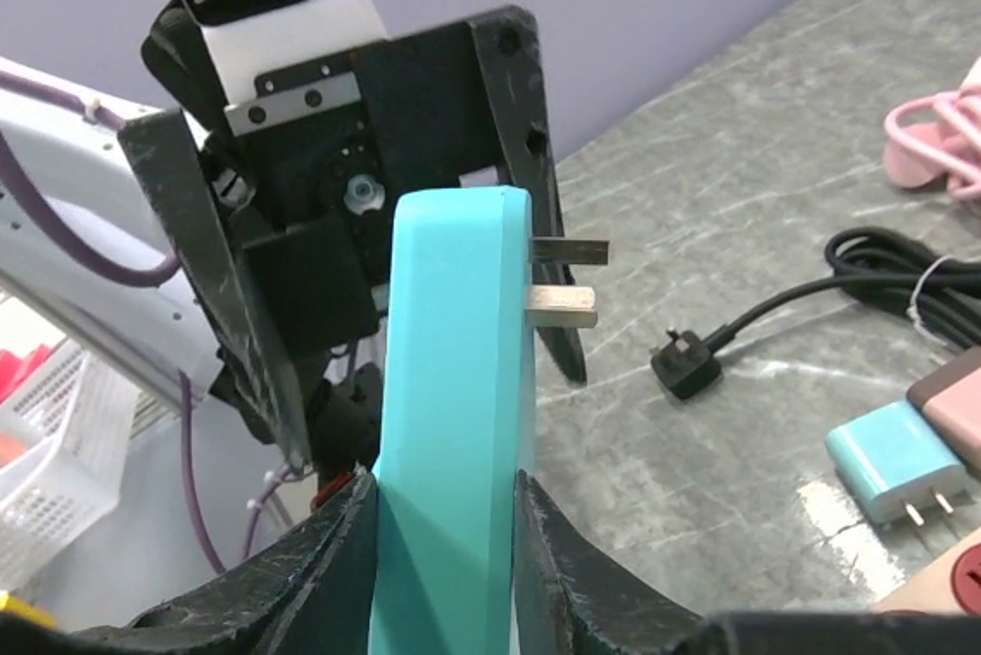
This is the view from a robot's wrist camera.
- the beige power strip distance from lens (metres): 0.254
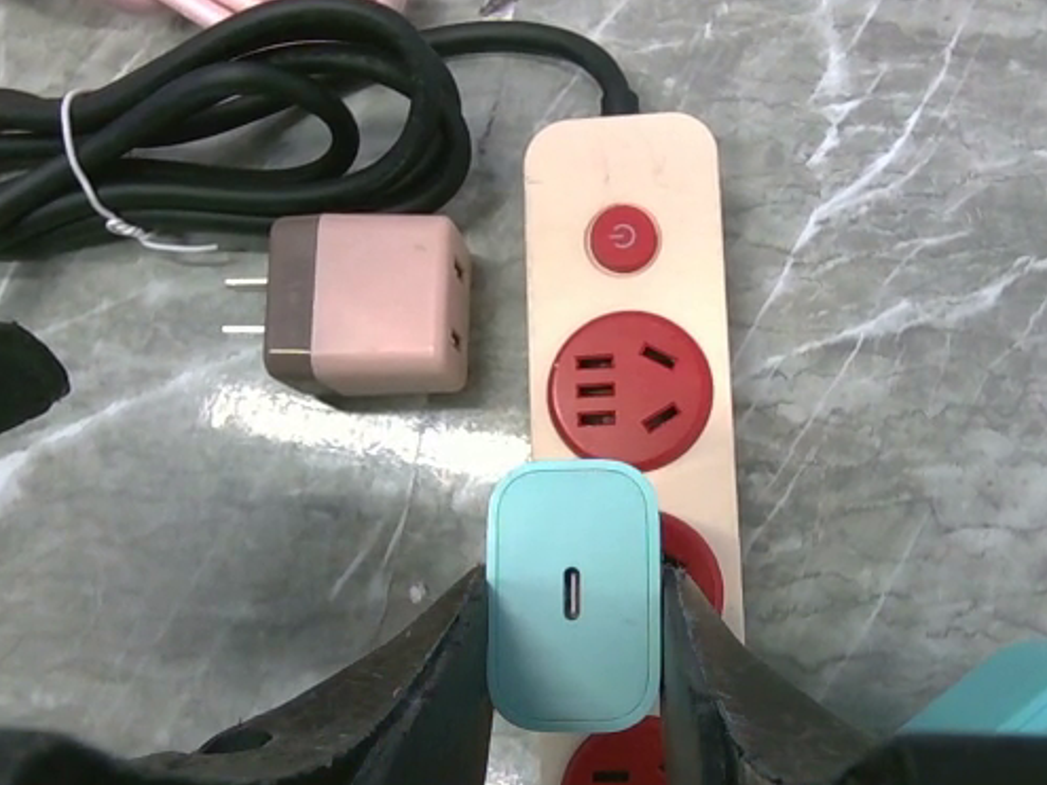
- the teal charger plug at pixel (574, 525) distance from lens (metres): 0.132
